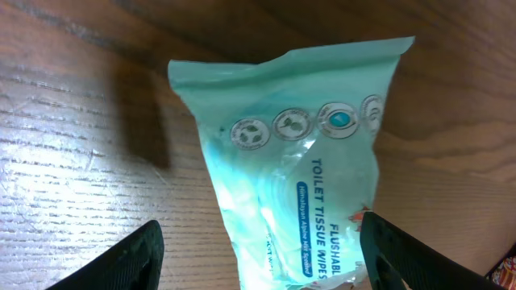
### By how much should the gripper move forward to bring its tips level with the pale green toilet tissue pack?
2.9 cm

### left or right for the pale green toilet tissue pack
Right

